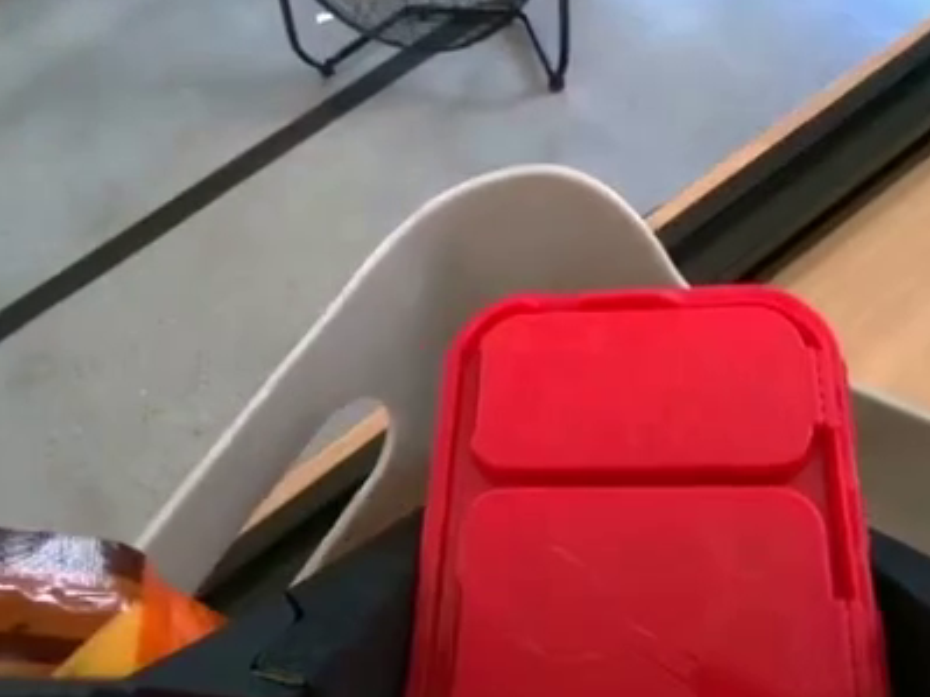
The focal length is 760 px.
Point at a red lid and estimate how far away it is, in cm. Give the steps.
Location: (646, 653)
Edges: (423, 551), (865, 551)
Size in the image = 865 − 423 = 442 px
Actual size ≈ 4.5 cm
Distance = focal length × actual size / size in the image = 760 × 4.5 / 442 = 7.7 cm
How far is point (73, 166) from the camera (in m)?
1.544
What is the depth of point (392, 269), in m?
0.103
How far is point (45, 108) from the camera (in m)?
1.650
